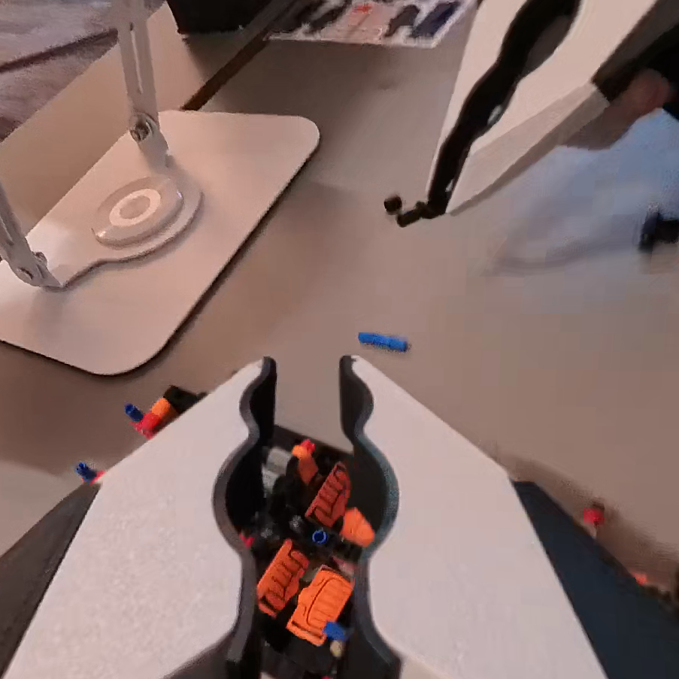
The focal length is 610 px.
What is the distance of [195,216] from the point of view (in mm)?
390

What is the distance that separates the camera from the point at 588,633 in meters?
0.07

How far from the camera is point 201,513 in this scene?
0.276ft

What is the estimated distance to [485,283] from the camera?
30.2cm

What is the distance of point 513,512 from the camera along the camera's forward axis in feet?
0.29

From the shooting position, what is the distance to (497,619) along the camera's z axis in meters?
0.07

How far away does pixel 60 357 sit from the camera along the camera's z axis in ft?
1.08

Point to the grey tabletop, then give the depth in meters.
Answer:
(484, 369), 0.269 meters

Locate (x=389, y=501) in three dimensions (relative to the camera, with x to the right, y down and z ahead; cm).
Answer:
(0.7, 2.6, 8.9)

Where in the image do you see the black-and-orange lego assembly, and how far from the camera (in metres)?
(308, 549), 0.199 metres

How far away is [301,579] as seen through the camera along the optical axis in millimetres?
202

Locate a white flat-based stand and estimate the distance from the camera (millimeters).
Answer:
(148,244), 372 millimeters
